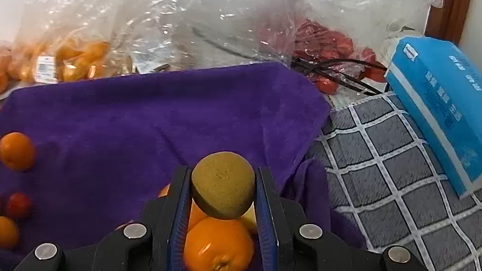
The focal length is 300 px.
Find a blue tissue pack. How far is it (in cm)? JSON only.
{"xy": [456, 119], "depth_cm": 18.2}
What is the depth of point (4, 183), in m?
0.234
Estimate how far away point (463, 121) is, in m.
0.175
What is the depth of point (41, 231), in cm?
19.7
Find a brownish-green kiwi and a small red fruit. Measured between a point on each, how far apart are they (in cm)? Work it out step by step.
Brownish-green kiwi: at (222, 191), depth ≈ 10.5 cm
Small red fruit: at (18, 204), depth ≈ 19.7 cm
Difference in the image plane ≈ 18.3 cm
Depth difference = 19.7 − 10.5 = 9.2 cm
Straight-line distance = √(difference in the image plane² + depth difference²) = √(18.3² + 9.2²) = 20.5 cm
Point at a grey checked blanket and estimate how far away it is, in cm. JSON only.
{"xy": [409, 181], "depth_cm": 19.6}
